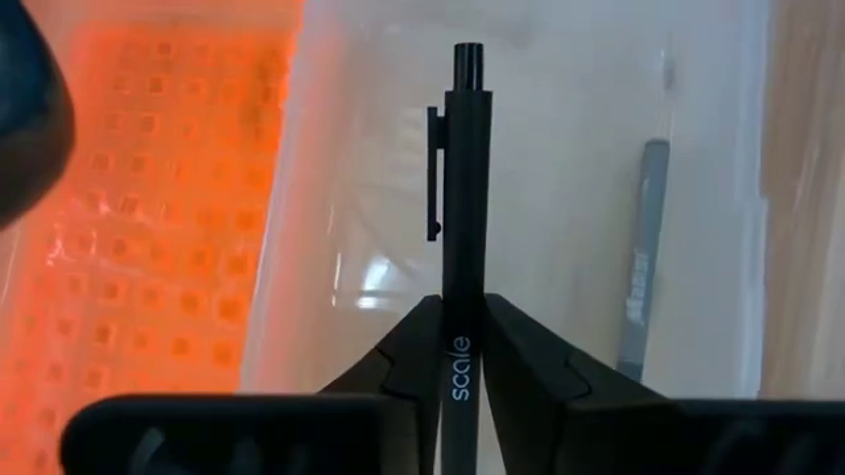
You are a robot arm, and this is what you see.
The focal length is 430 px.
Pointing the fingers straight at the black pen at x=462, y=198 calls for a shift of 0.1 in left and 1.3 in up.
To line the gripper up with the open box at x=555, y=198, it should move 1.5 in right and 0.7 in up.
Aligning the claw with the grey pen at x=643, y=251 in the gripper's frame takes 2.7 in right and 0.0 in up.
The distance between the lens and the open box at x=555, y=198 is 6.2 in.
